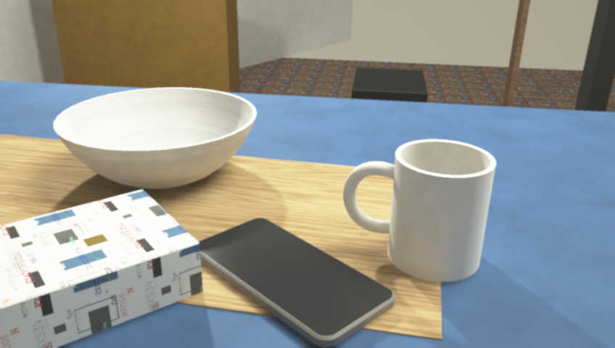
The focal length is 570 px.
* **depth at the bowl at (157,130):** 61.7 centimeters.
* **depth to the mug at (431,207):** 37.8 centimeters.
* **distance the mug at (431,207) to the bowl at (157,130):** 35.0 centimeters.
* **Euclidean the phone at (296,280)–the spot at (568,267):** 20.3 centimeters.
* **line length the spot at (468,122) to the spot at (53,229):** 51.6 centimeters.
* **the spot at (322,222) vs the phone at (296,280) closest:** The phone at (296,280).
